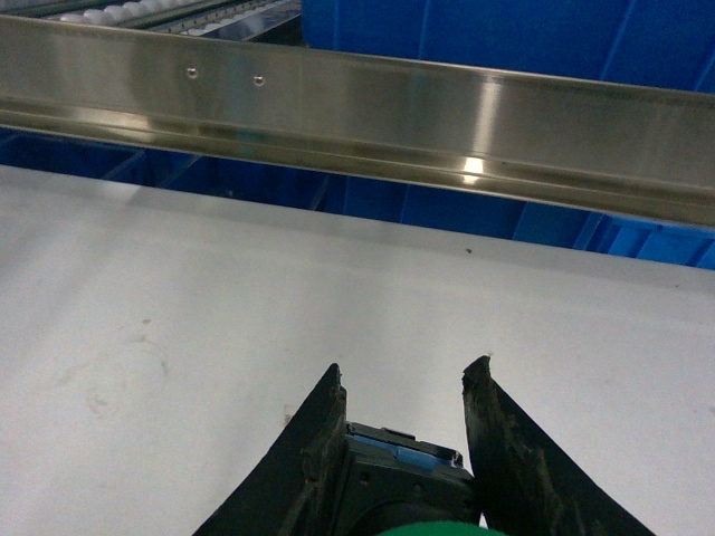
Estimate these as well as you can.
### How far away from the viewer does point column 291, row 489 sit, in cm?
The camera is 6.5 centimeters from point column 291, row 489.

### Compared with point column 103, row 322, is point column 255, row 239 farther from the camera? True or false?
true

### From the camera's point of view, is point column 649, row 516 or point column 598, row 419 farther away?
Point column 598, row 419 sits farther back.

